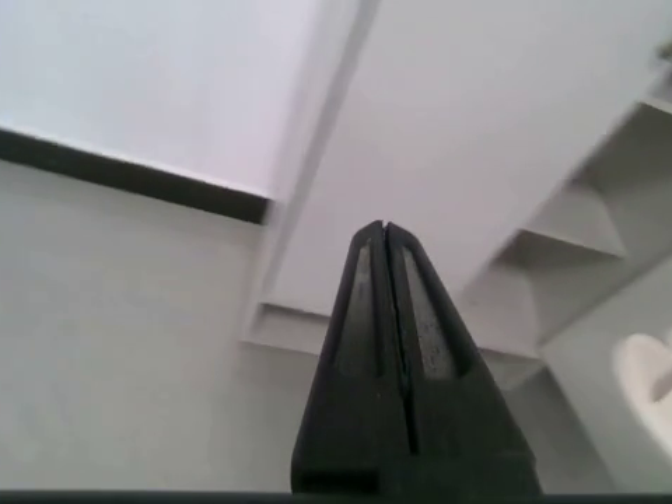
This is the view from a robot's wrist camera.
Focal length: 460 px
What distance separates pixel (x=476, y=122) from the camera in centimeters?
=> Around 46.1cm.
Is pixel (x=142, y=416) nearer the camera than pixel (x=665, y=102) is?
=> No.
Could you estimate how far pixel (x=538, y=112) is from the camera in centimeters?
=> Around 46.1cm.
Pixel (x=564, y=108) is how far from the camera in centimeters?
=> Around 46.1cm.
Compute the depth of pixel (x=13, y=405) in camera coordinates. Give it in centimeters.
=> Around 69.4cm.
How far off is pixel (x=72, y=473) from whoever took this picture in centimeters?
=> Around 66.0cm.
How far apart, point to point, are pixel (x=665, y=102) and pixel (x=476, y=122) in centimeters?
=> Around 20.2cm.
